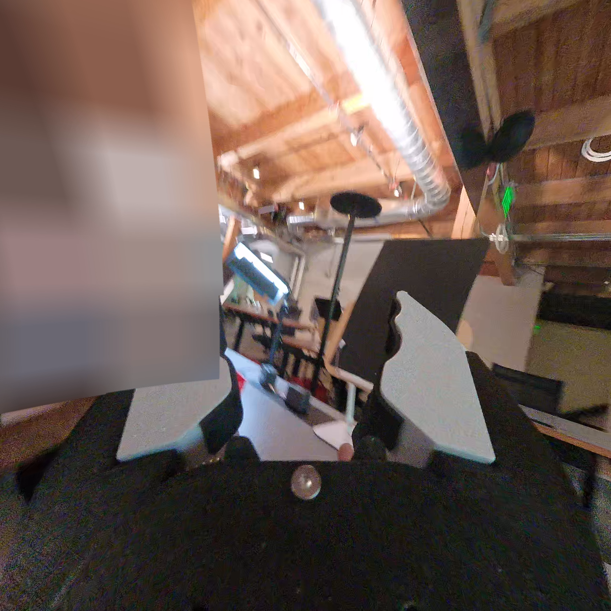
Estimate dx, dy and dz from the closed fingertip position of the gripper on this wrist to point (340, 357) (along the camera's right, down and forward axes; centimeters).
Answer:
(9.9, 15.4, 56.7)

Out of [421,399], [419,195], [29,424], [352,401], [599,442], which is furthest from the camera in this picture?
[419,195]

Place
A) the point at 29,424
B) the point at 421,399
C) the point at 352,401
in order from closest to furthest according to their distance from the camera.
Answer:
the point at 421,399 → the point at 29,424 → the point at 352,401

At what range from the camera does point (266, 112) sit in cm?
342.3

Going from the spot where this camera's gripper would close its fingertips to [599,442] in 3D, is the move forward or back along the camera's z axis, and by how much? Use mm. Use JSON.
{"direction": "forward", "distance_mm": 1121}

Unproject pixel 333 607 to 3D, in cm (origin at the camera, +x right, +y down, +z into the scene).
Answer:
(0.4, 4.3, 3.7)

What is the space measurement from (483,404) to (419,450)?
2.3cm

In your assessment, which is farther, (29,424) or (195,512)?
(29,424)

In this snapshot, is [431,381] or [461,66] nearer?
[431,381]

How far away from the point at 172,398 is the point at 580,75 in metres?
3.62

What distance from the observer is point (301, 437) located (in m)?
0.61

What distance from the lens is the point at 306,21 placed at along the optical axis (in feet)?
7.40

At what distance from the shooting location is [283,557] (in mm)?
41

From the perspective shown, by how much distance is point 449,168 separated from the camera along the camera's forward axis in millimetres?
3073

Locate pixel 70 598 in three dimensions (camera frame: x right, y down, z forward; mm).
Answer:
(-34, 43, 37)

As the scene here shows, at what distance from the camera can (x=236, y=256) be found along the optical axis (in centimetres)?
104.9

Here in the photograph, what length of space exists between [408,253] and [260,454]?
0.64 metres

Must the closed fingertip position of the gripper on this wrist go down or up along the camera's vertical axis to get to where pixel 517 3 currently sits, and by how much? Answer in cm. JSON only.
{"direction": "up", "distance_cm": 193.6}

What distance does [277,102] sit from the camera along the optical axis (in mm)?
3237

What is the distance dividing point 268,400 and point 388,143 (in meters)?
3.78

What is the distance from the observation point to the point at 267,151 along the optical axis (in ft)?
14.17

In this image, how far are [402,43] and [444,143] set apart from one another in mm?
1181

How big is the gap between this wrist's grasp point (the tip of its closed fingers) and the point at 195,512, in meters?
0.11

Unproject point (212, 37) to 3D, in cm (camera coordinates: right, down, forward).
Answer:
(-95.8, -275.7, 263.9)

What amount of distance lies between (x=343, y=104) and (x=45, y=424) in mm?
3151

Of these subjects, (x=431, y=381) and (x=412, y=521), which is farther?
(x=431, y=381)

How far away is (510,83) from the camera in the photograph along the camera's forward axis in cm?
231.6
